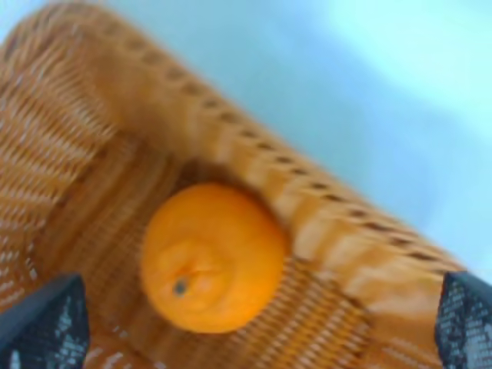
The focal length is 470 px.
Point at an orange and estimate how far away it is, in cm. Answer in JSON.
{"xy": [216, 246], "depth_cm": 23.6}
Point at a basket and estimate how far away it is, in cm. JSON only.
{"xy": [110, 127], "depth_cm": 29.2}
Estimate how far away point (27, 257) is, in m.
0.295
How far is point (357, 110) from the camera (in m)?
0.295
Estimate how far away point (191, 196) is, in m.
0.252
